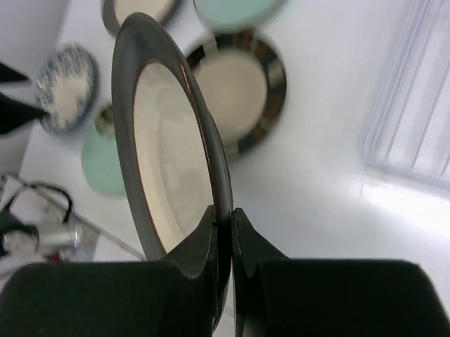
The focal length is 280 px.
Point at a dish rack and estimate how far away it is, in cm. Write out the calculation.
Pixel: (422, 92)
Opposite edges: (405, 15), (405, 176)
Apparent size = 176 − 15 = 161 px
Actual size ≈ 21.1 cm
Depth = focal length × actual size / apparent size = 280 × 21.1 / 161 = 36.7 cm
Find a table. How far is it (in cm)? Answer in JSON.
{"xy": [316, 176], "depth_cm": 38.5}
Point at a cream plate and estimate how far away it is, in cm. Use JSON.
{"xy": [169, 161], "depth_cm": 20.8}
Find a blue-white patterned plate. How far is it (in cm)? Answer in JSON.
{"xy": [64, 87], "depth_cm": 67.0}
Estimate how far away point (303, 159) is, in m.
0.396
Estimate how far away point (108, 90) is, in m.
0.605
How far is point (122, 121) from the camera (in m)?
0.244
